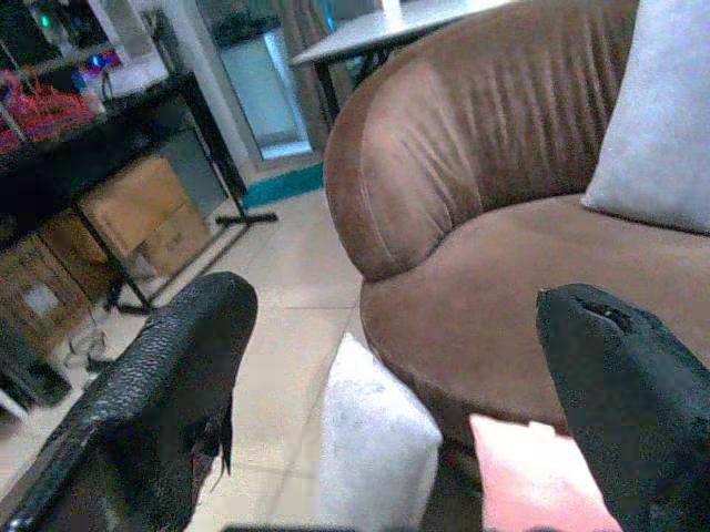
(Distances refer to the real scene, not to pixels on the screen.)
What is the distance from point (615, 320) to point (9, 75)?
1742 millimetres

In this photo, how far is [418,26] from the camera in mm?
1091

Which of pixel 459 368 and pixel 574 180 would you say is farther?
pixel 574 180

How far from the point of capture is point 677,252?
0.696 meters

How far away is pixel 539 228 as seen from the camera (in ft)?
2.799

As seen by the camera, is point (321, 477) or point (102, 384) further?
point (321, 477)

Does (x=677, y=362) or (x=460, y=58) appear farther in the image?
(x=460, y=58)

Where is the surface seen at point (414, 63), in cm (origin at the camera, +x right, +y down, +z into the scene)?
(10.8, -41.0, 92.1)

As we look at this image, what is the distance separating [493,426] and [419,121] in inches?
22.56

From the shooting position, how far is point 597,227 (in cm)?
80.1

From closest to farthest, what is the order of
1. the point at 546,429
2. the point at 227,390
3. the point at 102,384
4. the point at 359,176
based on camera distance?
1. the point at 102,384
2. the point at 227,390
3. the point at 546,429
4. the point at 359,176

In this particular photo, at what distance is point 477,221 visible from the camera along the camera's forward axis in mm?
965

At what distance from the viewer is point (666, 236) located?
0.732 m

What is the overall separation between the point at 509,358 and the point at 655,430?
61.3 centimetres

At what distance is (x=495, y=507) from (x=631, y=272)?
0.395 m

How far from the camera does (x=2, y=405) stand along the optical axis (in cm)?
142.6

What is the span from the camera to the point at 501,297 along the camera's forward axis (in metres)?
0.717

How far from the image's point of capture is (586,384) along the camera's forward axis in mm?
82

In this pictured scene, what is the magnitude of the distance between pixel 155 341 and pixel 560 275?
2.417 feet

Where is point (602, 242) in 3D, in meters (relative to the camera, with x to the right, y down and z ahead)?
(0.404, -0.039, 0.758)

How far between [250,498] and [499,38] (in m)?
1.118

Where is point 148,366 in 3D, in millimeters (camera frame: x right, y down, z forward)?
(-30, 14, 64)

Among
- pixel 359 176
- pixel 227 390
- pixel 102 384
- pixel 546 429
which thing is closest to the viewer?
pixel 102 384
